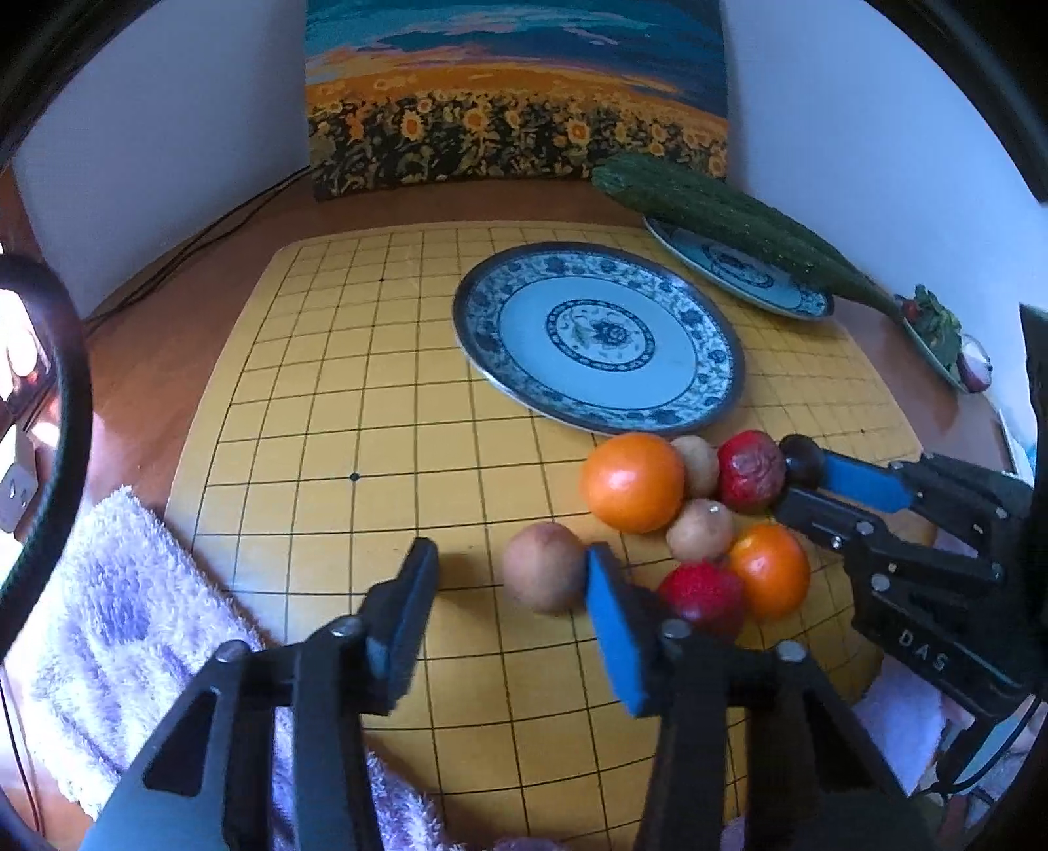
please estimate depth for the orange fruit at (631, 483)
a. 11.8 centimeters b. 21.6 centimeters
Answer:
a
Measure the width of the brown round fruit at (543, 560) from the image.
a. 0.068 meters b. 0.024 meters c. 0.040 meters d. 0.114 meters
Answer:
b
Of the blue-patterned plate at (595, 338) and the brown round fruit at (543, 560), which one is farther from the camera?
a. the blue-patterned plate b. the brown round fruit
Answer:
a
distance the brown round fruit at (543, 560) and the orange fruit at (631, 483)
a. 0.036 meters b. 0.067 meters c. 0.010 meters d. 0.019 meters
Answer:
a
